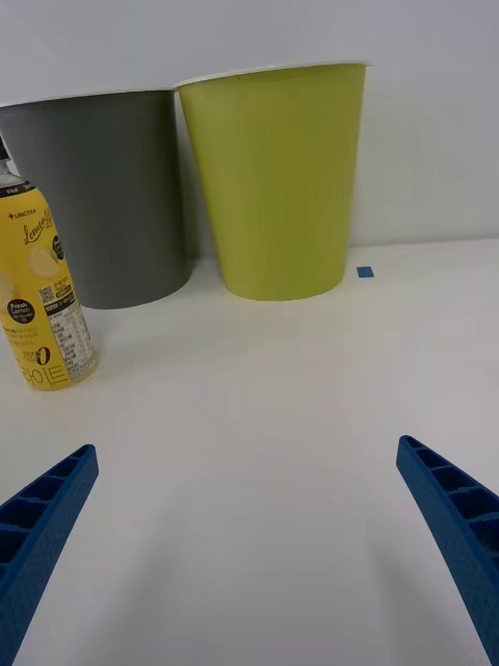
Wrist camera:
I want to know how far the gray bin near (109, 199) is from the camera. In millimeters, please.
430
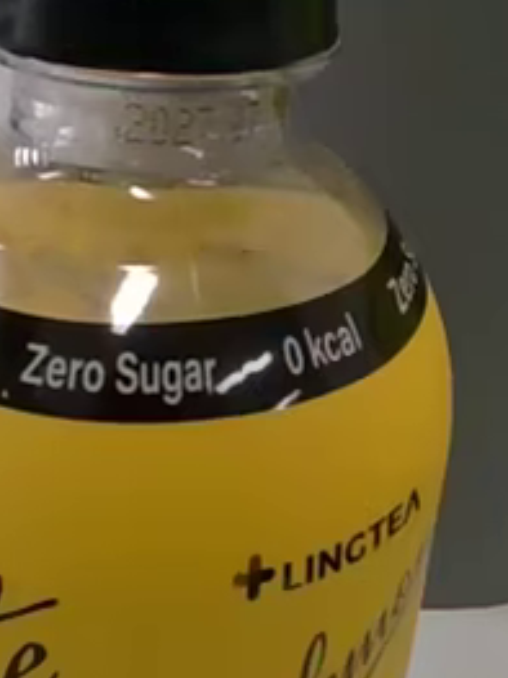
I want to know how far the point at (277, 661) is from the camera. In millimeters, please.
85
